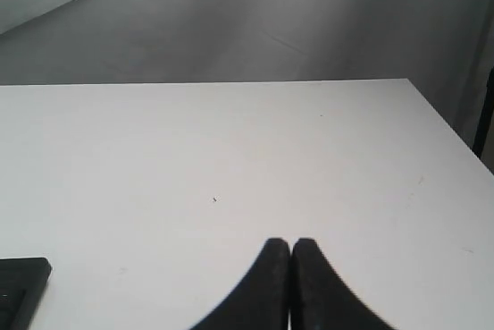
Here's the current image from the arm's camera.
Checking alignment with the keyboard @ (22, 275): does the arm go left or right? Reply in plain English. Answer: To grasp the keyboard @ (22, 275), the jaws have to slide left.
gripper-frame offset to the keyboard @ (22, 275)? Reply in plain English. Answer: Using the gripper's own axes, the move from the fingertips to the keyboard @ (22, 275) is 179 mm left, 99 mm down and 161 mm forward.
